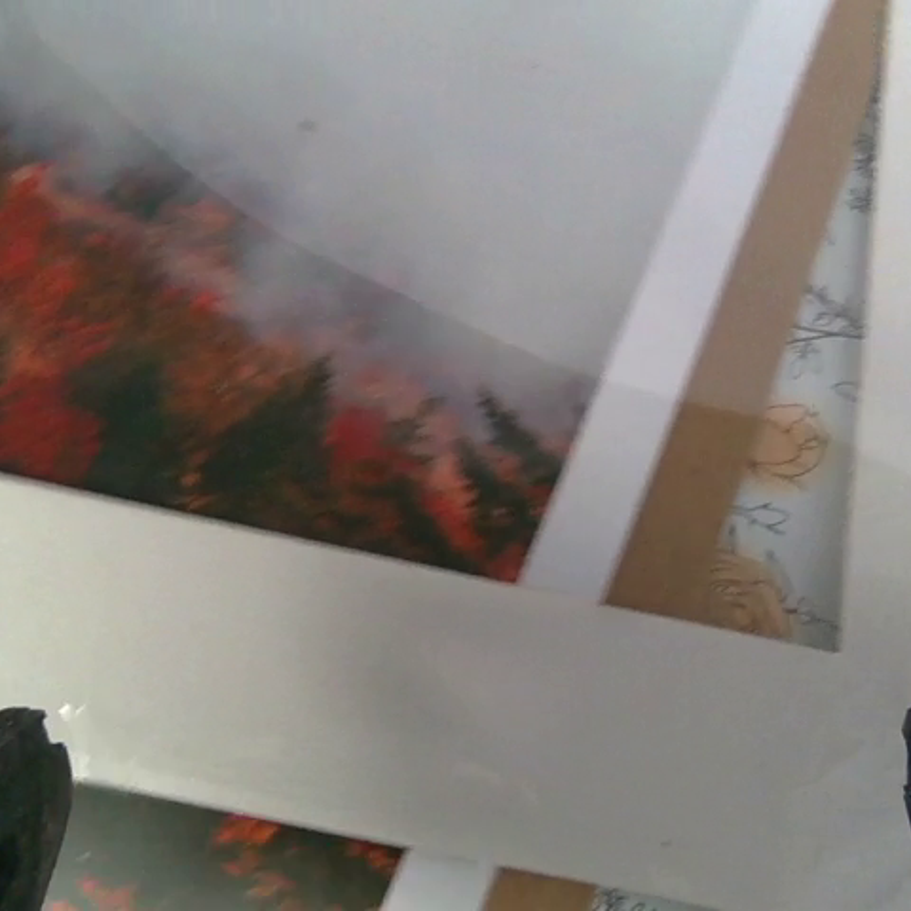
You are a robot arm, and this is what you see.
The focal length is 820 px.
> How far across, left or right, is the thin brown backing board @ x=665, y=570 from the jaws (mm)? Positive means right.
42
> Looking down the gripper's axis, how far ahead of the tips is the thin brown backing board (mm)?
68
